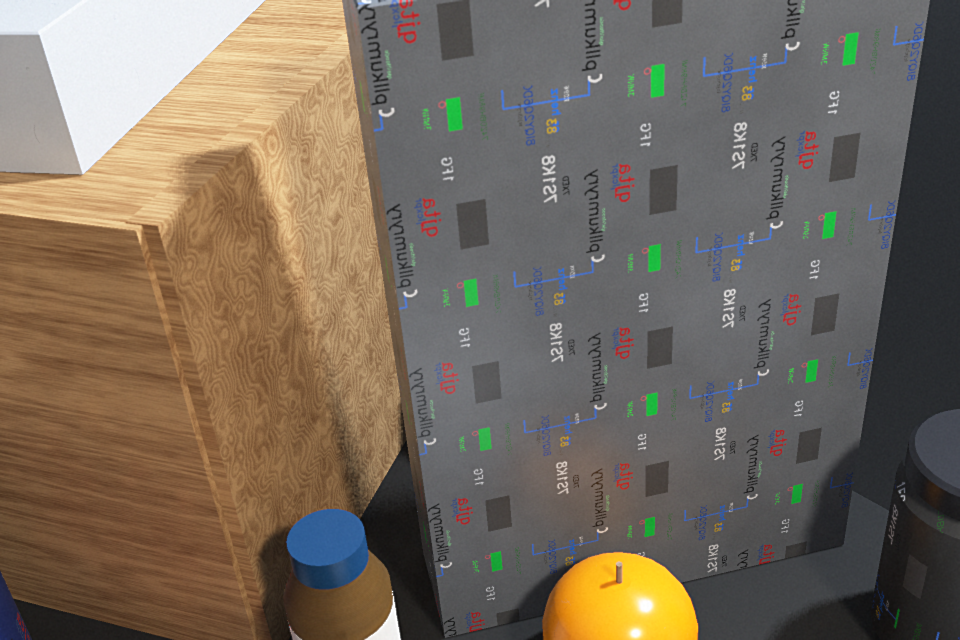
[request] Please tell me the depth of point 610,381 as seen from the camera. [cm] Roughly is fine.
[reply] 44cm from the camera.
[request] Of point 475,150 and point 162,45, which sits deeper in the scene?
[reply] Point 162,45 is more distant.
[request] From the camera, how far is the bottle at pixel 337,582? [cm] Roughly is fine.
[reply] 42cm or so.
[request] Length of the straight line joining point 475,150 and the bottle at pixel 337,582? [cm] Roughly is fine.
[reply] Estimated: 17cm.
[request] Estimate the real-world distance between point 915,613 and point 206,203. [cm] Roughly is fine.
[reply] I get 32cm.
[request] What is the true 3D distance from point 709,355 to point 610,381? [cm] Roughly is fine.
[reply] ~4cm
